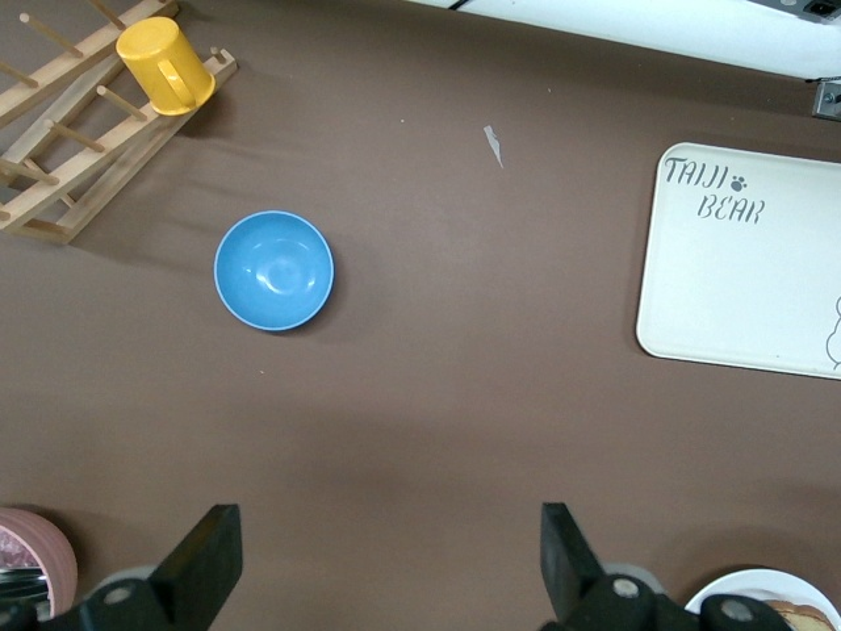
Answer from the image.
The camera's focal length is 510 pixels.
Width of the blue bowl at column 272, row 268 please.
13 centimeters
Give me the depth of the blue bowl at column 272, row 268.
61 centimeters
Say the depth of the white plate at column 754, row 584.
62 centimeters
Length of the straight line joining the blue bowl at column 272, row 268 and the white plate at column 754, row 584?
70 centimeters
